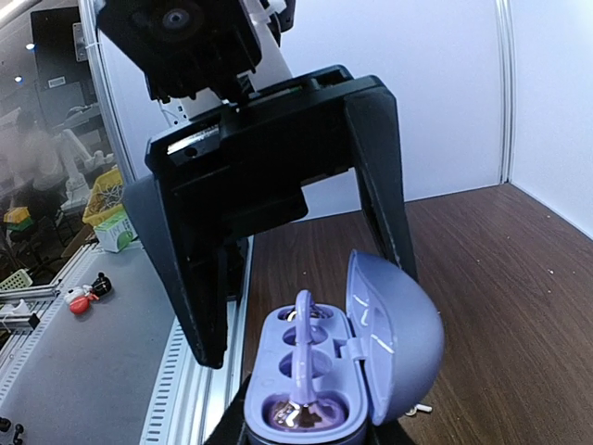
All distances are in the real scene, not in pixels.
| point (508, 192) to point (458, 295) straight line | 43.5 cm |
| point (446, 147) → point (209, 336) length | 79.2 cm |
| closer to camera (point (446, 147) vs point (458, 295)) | point (458, 295) |
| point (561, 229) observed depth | 51.3 cm |
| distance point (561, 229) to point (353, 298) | 68.3 cm |
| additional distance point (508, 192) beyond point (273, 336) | 60.7 cm |
